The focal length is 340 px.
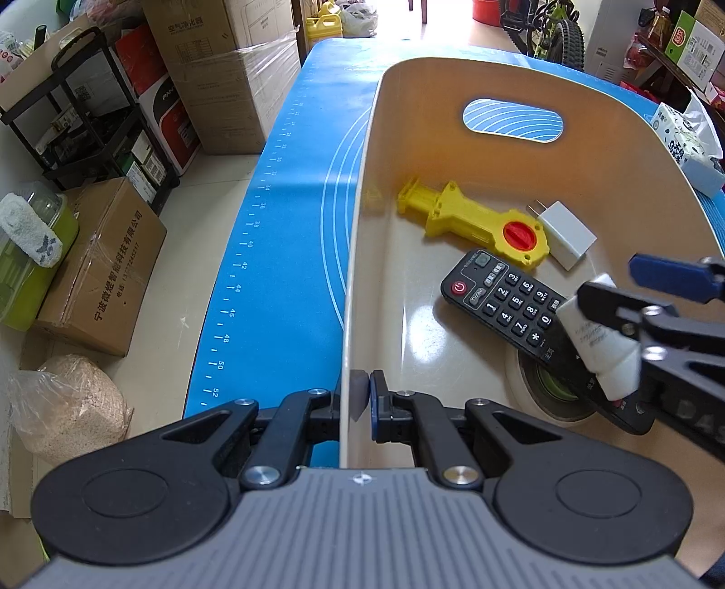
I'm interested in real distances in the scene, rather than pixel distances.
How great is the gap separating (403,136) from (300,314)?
14.6cm

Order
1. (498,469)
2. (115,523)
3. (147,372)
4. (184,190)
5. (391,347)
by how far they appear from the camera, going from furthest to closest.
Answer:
1. (184,190)
2. (147,372)
3. (391,347)
4. (498,469)
5. (115,523)

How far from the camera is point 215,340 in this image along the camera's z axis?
0.226m

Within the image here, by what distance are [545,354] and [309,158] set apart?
0.261 metres

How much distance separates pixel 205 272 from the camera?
0.792m

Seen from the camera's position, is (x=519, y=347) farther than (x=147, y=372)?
No

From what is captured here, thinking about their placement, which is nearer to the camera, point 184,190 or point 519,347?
point 519,347

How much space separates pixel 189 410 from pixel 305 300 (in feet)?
0.380

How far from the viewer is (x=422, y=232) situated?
0.833 feet

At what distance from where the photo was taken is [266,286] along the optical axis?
9.55 inches

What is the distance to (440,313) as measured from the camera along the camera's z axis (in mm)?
226

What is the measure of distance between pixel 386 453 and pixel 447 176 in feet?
0.690

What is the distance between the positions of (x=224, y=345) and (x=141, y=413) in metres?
0.635

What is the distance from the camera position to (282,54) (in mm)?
852

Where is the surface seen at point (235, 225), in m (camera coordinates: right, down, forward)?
(-0.109, -0.059, 0.269)

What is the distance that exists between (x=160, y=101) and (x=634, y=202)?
3.573 ft

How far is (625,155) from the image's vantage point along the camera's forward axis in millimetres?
186

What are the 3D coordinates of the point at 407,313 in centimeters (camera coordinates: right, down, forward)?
(2.9, 1.2, 22.6)

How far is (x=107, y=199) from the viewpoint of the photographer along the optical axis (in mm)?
630

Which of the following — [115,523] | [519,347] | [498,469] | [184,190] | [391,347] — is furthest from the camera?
[184,190]

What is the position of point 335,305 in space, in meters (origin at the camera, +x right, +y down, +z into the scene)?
(-0.020, 0.006, 0.233)

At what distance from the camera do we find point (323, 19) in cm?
103.0

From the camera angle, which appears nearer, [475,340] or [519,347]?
[519,347]
